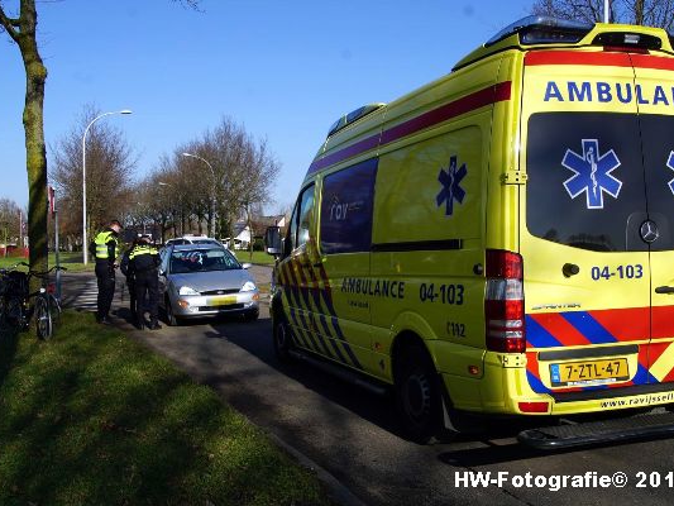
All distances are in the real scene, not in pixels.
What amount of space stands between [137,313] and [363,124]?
7.54 meters

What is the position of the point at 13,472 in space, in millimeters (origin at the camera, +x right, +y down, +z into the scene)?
(-2134, 1447, 4420)

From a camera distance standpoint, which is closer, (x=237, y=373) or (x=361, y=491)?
(x=361, y=491)

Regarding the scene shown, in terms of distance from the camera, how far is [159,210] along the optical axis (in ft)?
215

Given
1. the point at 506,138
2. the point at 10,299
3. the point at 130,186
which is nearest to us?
the point at 506,138

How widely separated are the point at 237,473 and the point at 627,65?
371cm

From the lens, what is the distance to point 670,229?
451 centimetres

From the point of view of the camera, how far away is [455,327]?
15.1 feet

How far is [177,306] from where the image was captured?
12.3 m

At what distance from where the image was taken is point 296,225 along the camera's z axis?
8359mm

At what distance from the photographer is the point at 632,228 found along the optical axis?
442cm

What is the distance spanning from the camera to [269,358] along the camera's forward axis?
9304mm

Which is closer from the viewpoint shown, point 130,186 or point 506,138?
point 506,138

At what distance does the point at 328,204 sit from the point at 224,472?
3557mm

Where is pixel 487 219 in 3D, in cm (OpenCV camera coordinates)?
(95, -21, 431)

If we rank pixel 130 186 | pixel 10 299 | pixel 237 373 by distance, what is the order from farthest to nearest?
pixel 130 186 > pixel 10 299 > pixel 237 373

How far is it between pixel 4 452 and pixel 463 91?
13.6 feet

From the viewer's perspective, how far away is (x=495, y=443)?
17.4ft

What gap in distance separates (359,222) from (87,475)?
320 cm

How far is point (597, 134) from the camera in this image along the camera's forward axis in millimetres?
4381

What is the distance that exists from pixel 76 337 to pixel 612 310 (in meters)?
8.10

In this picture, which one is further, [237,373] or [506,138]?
[237,373]

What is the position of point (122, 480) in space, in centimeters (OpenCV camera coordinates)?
(-136, 143, 425)
